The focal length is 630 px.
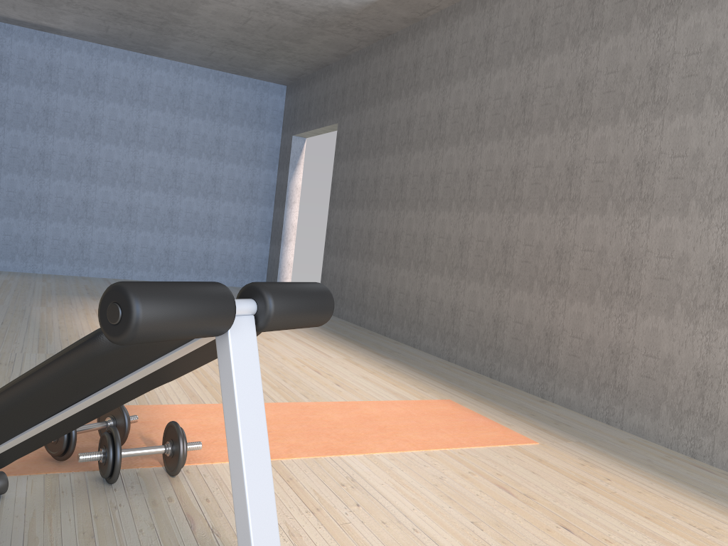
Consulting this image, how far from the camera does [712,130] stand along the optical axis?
9.71 feet

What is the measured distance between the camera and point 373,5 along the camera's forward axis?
5224 mm

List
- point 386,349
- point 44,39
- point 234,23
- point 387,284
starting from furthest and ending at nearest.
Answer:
point 44,39 → point 234,23 → point 387,284 → point 386,349

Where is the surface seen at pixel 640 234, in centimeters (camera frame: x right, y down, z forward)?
(143, -20, 327)

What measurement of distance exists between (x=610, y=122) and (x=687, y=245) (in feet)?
2.85

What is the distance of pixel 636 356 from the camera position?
10.6 ft

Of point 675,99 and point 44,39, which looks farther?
point 44,39

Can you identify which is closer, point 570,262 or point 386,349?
point 570,262

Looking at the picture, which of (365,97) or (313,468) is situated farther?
(365,97)

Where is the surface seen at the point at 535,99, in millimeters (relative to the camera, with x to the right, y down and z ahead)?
(1107, -1121, 4064)

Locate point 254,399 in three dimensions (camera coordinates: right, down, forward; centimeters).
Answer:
(-17, 19, 97)

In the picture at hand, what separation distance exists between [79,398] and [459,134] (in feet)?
13.3

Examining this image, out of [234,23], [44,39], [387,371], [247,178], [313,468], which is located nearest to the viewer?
[313,468]

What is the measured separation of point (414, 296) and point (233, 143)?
13.8ft

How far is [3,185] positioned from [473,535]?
7.11m

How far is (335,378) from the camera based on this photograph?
3.72 m

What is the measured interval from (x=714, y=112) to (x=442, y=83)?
2.46 m

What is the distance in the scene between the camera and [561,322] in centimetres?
372

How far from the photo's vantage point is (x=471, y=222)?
180 inches

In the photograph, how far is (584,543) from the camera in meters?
1.90

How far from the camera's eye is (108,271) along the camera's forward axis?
774cm

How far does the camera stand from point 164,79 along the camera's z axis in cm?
781

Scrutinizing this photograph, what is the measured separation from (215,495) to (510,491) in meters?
1.03
